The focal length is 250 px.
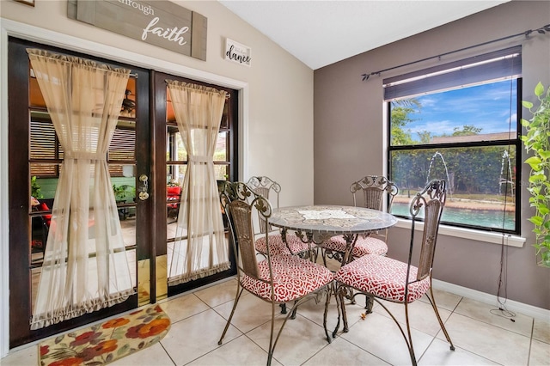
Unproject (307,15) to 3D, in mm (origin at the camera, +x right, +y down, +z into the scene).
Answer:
(323, -1686, 2543)

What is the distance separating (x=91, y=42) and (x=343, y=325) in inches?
112

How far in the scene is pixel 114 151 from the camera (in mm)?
2092

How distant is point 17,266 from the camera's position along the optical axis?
171 cm

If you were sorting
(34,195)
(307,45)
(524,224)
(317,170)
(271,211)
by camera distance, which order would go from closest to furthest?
1. (271,211)
2. (34,195)
3. (524,224)
4. (307,45)
5. (317,170)

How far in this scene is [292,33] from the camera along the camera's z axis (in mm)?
2873

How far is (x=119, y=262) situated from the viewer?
2084mm

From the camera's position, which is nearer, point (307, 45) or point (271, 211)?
point (271, 211)

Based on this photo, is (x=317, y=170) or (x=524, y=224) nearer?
(x=524, y=224)

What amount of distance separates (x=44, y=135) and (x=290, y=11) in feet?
7.78

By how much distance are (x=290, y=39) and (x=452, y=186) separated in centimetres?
240

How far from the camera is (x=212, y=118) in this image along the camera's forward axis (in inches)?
102

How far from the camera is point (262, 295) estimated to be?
157 centimetres

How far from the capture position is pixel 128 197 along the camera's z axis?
2.18 metres

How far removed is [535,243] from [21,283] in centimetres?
390

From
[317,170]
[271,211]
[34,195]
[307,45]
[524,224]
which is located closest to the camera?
[271,211]

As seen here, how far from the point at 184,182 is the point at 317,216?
1318 millimetres

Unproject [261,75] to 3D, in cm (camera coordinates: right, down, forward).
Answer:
(-16, -127, 298)

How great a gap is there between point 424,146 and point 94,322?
11.4 ft

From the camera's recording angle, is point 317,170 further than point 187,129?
Yes

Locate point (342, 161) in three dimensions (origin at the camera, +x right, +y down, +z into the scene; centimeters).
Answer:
(89, -28, 336)

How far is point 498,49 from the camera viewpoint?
221 cm

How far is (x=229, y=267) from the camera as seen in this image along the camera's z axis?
2793 millimetres
